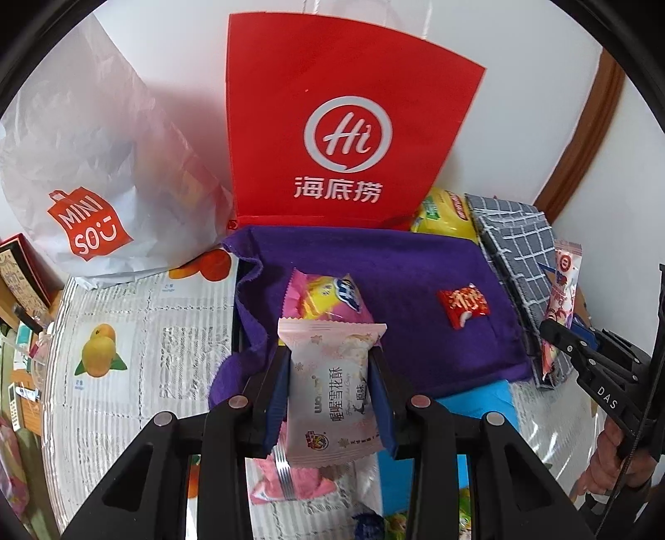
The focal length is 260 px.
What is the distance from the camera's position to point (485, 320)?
290 millimetres

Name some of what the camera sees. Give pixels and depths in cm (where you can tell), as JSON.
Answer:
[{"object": "pale pink snack packet", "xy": [331, 391], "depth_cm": 10.4}, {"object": "fruit-patterned tablecloth", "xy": [125, 332], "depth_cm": 21.7}, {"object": "small red candy", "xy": [464, 305], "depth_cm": 28.3}, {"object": "pink-and-yellow snack bag", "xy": [324, 297], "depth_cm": 20.3}, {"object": "white plastic bag", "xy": [96, 166]}, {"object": "red paper bag", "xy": [345, 125], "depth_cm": 19.9}]

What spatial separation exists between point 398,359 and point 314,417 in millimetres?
174

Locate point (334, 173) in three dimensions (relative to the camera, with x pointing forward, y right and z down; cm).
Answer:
(24.3, 0.7, -11.8)

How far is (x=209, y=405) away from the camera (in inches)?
7.59

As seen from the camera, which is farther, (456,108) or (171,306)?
(171,306)

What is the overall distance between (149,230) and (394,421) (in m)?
0.255

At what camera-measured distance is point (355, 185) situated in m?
0.259

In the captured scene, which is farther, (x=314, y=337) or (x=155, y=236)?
(x=155, y=236)

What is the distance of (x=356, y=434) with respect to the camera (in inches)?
3.88

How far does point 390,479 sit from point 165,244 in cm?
29.6

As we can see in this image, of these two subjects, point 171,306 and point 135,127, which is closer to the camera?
point 135,127

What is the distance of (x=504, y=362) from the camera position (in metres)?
0.253

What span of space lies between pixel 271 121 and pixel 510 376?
0.358 m

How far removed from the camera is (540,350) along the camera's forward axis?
25.1 cm

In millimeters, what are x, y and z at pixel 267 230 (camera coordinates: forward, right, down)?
(283, -70, -67)

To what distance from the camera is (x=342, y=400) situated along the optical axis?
10.2 cm

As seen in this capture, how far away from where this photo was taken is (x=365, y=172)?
245mm
